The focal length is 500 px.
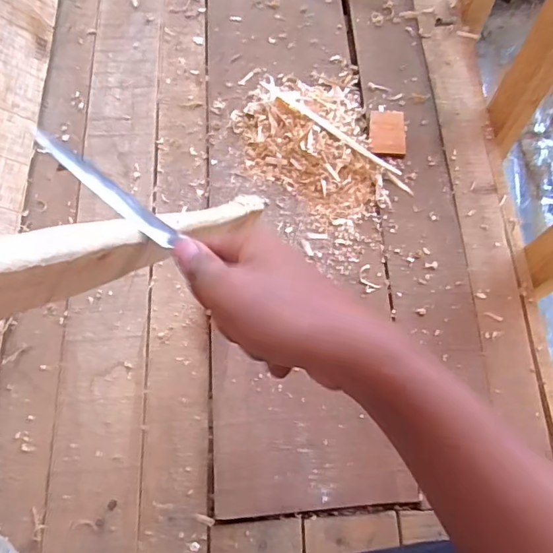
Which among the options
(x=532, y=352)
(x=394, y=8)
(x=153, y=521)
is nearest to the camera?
(x=153, y=521)

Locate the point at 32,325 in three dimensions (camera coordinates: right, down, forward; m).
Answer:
(-0.262, 0.053, 0.533)

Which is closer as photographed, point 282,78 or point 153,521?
point 153,521

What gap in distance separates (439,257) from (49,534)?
1.601 ft

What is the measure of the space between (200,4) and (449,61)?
36.0cm

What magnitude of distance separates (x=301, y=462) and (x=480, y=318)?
0.827ft

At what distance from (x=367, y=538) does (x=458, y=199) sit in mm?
387

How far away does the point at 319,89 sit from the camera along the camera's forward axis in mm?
645

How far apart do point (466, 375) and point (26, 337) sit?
47.1cm

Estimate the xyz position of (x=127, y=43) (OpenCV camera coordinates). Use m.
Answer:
(-0.203, -0.317, 0.676)

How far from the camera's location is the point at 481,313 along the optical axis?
1.816 feet

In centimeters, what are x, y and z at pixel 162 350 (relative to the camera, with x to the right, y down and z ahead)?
(-12.1, 7.8, 52.4)

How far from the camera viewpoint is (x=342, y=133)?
0.601 m

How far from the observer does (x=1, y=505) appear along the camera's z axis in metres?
0.463

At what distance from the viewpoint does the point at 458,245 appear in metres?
0.578

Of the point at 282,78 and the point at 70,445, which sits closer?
the point at 70,445

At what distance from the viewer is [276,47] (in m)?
0.681

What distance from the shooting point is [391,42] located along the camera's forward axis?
0.687 meters

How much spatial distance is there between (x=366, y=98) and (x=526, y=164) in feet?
2.194

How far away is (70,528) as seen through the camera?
459 millimetres

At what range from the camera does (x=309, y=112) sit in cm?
60.6

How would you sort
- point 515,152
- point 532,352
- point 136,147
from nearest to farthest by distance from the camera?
point 532,352
point 136,147
point 515,152
